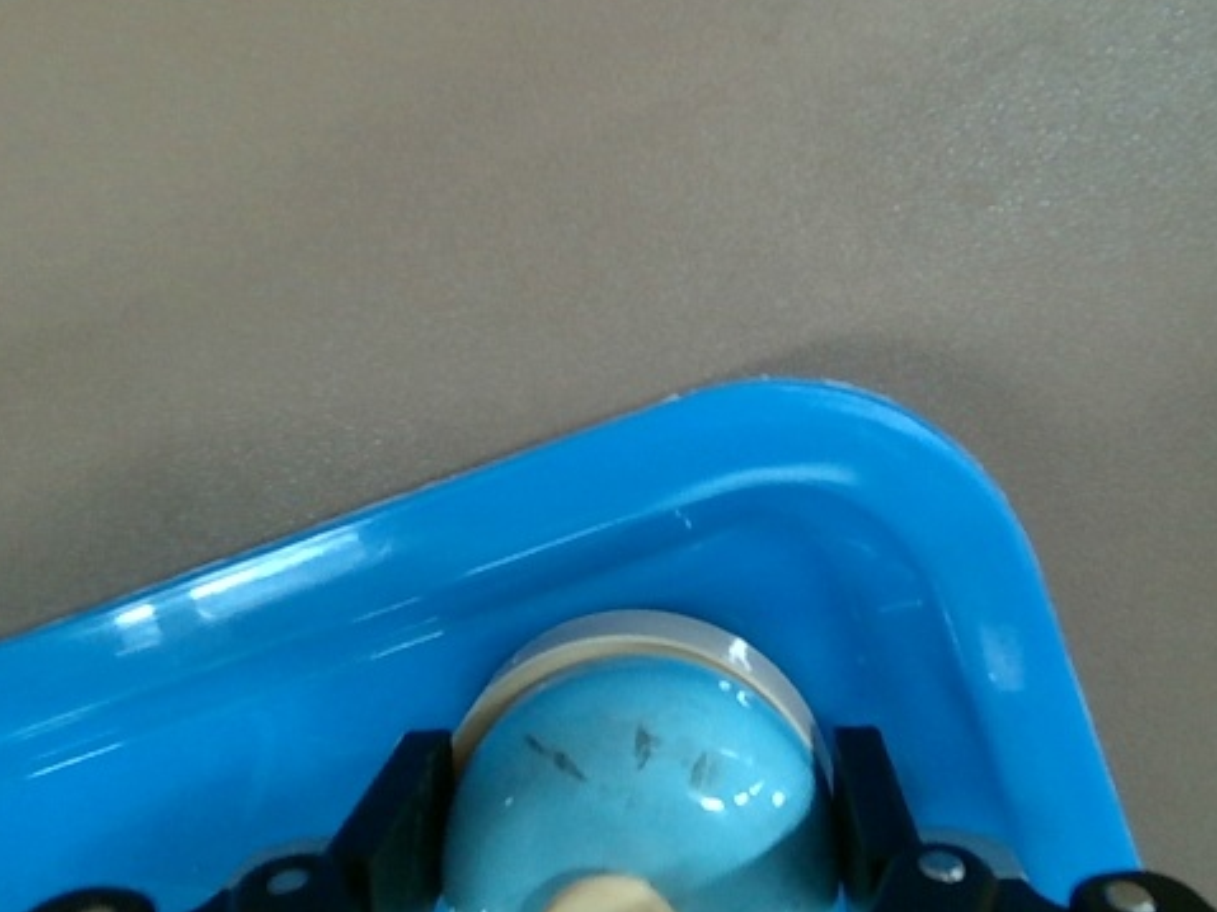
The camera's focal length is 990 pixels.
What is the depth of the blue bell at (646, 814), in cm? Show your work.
Real size ≈ 5.3 cm
Endpoints: (450, 814), (829, 814)
Size in the image = 829 − 450 = 379 px
Distance = focal length × real size / size in the image = 990 × 5.3 / 379 = 13.8 cm
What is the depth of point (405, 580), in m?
0.138
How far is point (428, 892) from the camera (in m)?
0.139
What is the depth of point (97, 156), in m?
0.164
